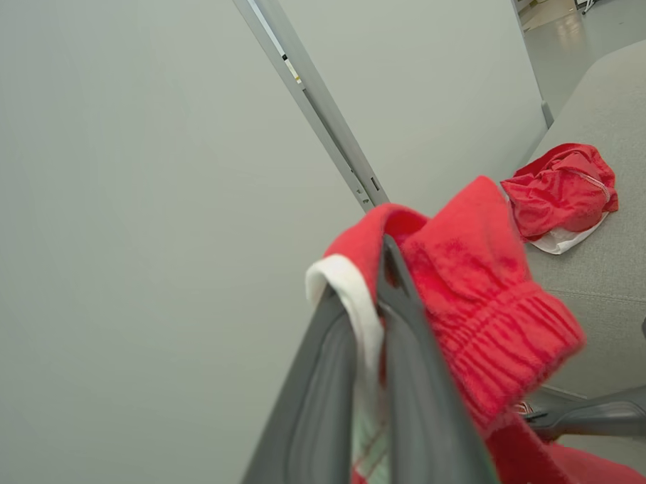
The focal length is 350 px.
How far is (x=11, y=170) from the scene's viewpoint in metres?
0.455

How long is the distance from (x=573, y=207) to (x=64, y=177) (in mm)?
712

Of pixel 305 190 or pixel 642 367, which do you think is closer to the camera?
pixel 642 367

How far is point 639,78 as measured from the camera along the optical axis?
2.375ft

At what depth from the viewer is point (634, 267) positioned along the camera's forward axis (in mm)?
417

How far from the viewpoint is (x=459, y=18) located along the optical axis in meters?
0.965

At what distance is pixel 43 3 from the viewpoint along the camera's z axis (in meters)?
0.457

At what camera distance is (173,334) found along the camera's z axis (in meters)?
0.581

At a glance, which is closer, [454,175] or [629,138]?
[629,138]

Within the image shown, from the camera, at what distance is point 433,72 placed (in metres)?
0.906

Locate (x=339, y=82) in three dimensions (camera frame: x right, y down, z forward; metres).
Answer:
(0.037, -0.348, 0.740)

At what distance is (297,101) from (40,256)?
0.484 metres

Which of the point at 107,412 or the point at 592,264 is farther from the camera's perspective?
the point at 107,412

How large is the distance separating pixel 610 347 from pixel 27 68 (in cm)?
85.4

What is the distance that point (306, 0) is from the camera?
0.683 m

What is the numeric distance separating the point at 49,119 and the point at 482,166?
1041mm

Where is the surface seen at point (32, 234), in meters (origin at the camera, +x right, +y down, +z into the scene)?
(-0.374, -0.010, 0.473)

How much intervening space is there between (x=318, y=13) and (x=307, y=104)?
19.7 centimetres

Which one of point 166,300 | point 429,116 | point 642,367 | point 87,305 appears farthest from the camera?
point 429,116

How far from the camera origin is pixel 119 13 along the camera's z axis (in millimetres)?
507

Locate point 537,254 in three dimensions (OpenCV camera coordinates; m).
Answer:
(0.345, 0.021, 0.527)

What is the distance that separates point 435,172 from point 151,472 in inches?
34.33

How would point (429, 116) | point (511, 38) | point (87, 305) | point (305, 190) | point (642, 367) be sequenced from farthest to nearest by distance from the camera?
point (511, 38) → point (429, 116) → point (305, 190) → point (87, 305) → point (642, 367)
